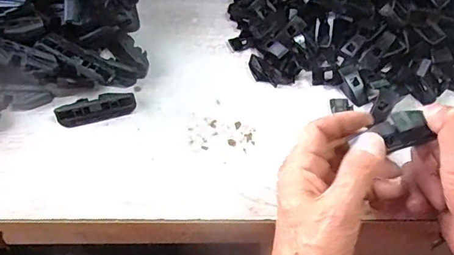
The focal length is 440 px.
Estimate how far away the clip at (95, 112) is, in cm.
41.9
